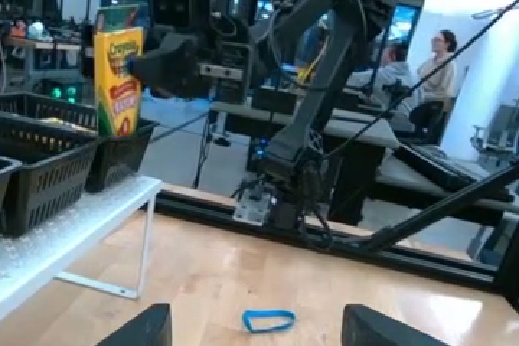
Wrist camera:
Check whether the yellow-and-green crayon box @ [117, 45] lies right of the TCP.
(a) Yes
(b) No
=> b
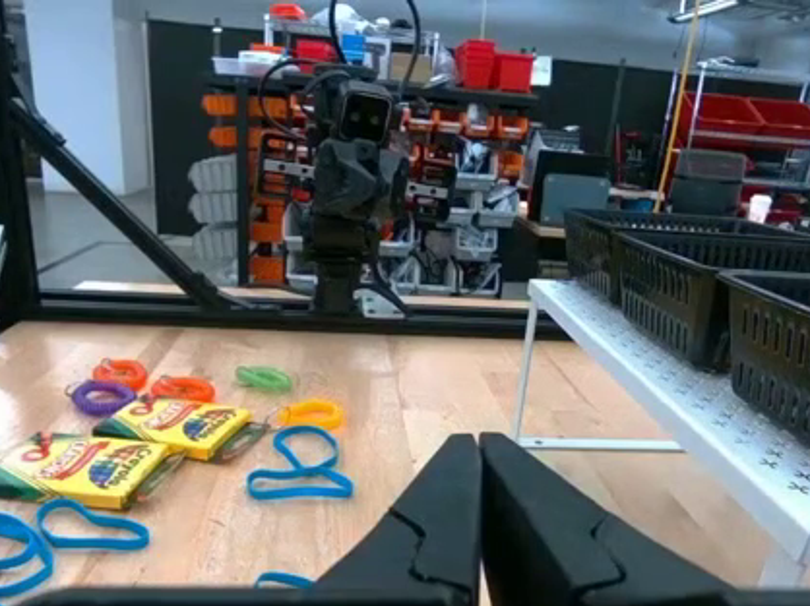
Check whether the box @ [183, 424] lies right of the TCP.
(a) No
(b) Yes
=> a
